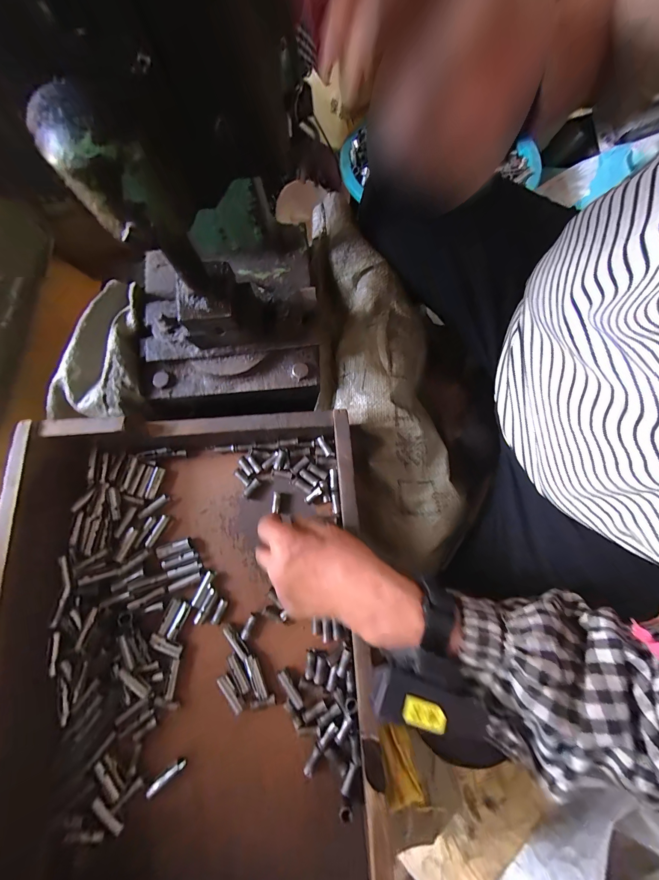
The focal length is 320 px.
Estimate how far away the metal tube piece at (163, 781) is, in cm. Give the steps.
Edges: (145, 796), (186, 758)
True size ≈ 5.4 cm
Size in pixels = √((186 − 145)² + (796 − 758)²) = 56 px
Depth = focal length × true size / size in pixels = 320 × 5.4 / 56 = 30.9 cm
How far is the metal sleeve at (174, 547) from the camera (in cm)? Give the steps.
Edges: (156, 554), (192, 543)
True size ≈ 4.3 cm
Size in pixels = √((192 − 156)² + (554 − 543)²) = 38 px
Depth = focal length × true size / size in pixels = 320 × 4.3 / 38 = 36.2 cm
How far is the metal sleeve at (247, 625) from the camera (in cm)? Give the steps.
Edges: (254, 614), (242, 640)
True size ≈ 3.1 cm
Size in pixels = √((254 − 242)² + (640 − 614)²) = 29 px
Depth = focal length × true size / size in pixels = 320 × 3.1 / 29 = 34.2 cm
